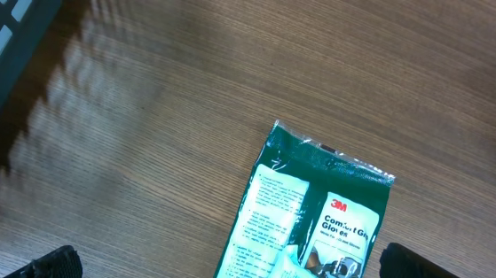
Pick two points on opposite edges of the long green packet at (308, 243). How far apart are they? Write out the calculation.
Real size ≈ 12.8 cm
Endpoints: (236, 218), (365, 264)
Size in the image = √((365 − 236)² + (264 − 218)²) = 137 px
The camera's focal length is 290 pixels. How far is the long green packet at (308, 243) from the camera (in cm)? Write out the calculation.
Depth = focal length × real size ÷ size in the image = 290 × 12.8 ÷ 137 = 27.1 cm
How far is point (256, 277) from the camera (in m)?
0.249
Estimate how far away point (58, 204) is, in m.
0.262
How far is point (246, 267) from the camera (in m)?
0.250
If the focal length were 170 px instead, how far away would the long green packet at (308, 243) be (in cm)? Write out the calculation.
Depth = focal length × real size ÷ size in the image = 170 × 12.8 ÷ 137 = 15.9 cm
